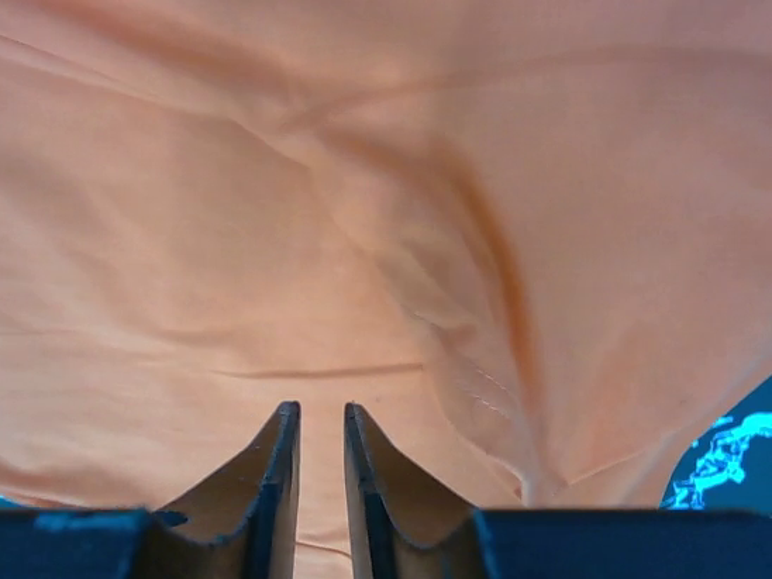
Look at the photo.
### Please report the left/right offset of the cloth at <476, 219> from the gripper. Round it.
Right 2 in

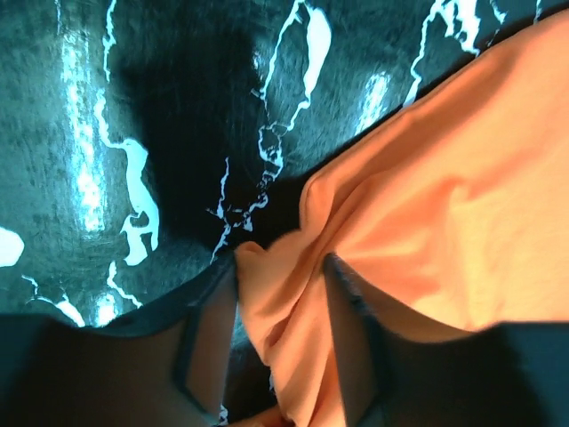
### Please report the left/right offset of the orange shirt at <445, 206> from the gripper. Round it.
Right 3 in

